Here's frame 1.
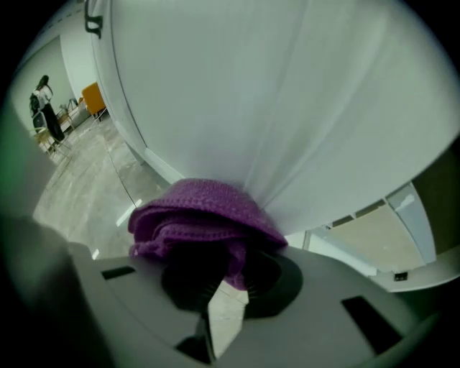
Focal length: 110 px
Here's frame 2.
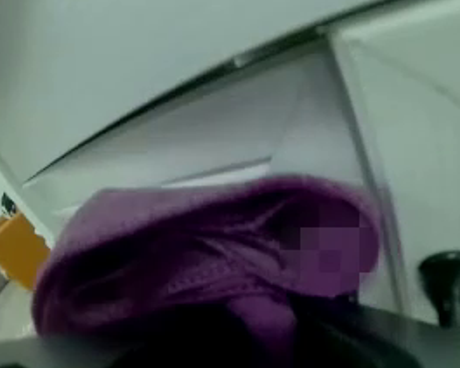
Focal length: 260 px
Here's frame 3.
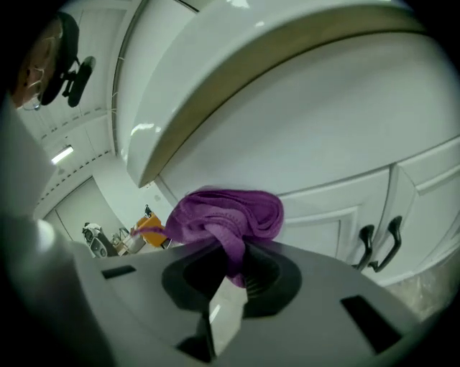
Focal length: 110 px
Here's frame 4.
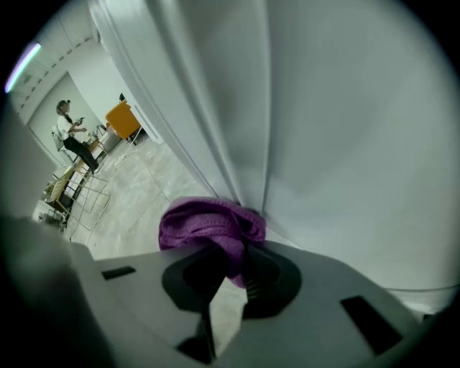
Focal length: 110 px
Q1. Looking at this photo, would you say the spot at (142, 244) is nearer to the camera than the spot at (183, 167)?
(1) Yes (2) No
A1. 1

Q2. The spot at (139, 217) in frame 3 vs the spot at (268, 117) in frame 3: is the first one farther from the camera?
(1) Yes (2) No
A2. 1

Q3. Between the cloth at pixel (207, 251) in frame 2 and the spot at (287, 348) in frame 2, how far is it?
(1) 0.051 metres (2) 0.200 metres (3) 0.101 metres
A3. 1

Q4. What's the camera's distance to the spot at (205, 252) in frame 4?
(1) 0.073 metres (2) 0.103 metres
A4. 1

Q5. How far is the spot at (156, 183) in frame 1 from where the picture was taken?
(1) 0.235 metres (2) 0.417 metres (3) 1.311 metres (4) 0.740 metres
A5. 2

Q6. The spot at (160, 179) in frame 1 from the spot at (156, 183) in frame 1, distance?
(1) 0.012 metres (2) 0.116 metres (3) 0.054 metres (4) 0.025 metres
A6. 4

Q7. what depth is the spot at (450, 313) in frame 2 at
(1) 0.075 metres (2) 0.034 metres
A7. 1

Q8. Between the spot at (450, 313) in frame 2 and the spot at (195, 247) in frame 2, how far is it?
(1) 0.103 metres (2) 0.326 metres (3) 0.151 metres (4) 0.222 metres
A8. 1

